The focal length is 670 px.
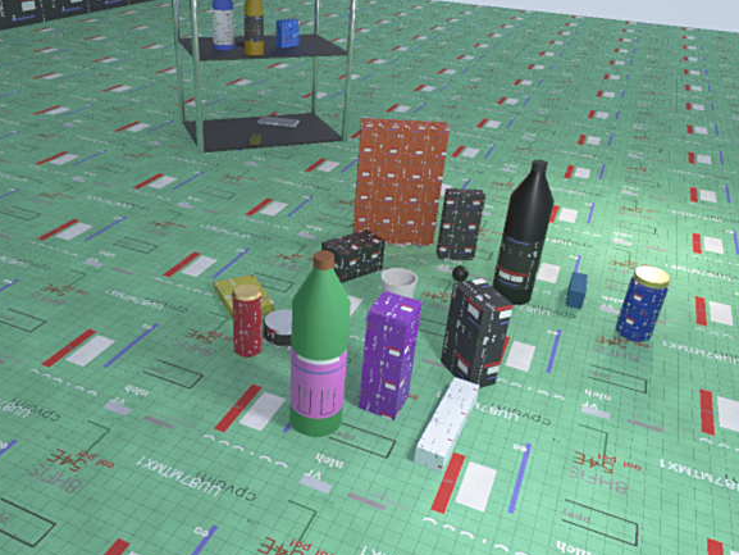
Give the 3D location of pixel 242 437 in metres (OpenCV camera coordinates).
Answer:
(-0.205, 0.258, 1.068)

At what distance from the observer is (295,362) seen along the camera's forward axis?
103.0 cm

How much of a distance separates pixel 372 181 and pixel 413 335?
61.5 cm

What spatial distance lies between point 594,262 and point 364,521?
1010 mm

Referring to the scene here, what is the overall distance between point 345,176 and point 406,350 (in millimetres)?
1088

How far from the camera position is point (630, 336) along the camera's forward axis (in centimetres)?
139.7

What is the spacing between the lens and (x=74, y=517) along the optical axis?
0.90 metres

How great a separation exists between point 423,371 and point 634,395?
38.1 cm

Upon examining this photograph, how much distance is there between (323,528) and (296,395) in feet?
0.70

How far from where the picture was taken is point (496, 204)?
1.97 m

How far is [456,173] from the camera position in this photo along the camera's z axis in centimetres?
215.6

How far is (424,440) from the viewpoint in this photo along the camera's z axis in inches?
41.42

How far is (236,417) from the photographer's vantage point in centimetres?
110.8

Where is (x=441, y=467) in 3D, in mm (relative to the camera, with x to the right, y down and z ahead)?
(109, 291, 1037)

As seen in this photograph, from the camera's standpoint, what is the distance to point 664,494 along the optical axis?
1.05 metres

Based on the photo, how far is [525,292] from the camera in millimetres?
1481

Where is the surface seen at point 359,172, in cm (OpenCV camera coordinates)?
(-2.6, -24.9, 160.2)

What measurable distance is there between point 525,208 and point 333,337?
1.903ft
